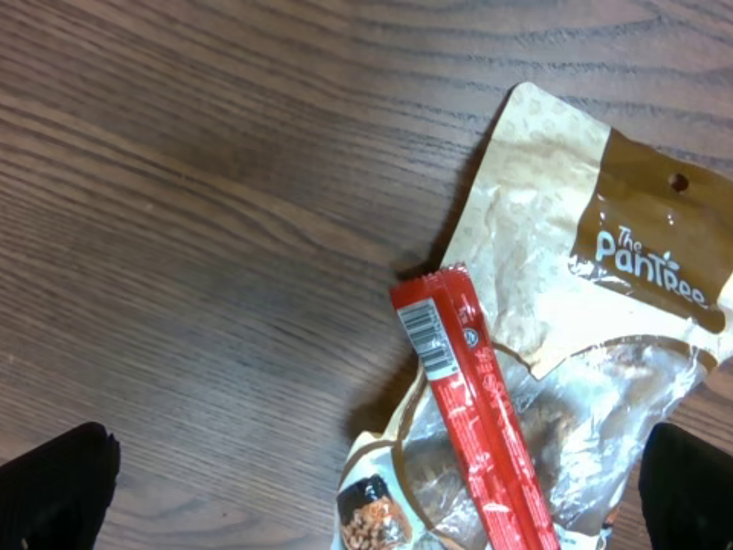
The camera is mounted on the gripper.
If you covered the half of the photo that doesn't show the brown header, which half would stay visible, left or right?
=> right
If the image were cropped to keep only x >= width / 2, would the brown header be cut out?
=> no
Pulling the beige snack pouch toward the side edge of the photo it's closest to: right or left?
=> right
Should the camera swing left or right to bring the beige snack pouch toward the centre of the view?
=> right
